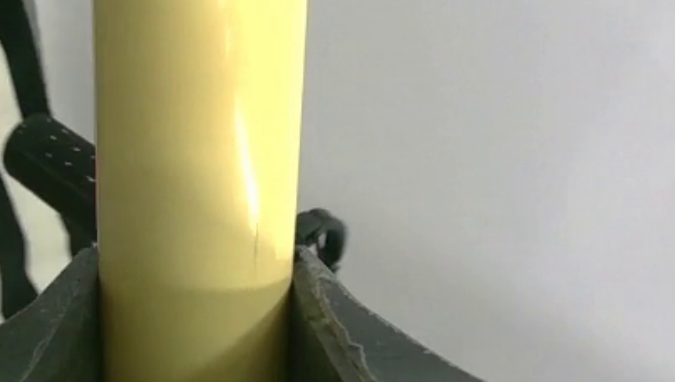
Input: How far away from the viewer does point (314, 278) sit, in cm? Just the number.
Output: 12.1
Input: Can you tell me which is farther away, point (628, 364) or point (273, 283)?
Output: point (628, 364)
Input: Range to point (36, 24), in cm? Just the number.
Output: 62.1
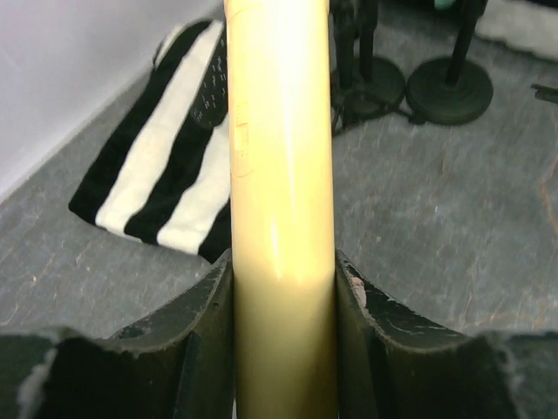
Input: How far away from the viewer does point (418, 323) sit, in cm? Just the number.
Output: 7.8
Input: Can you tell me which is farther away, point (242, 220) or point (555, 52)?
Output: point (555, 52)
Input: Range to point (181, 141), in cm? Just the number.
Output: 52.8
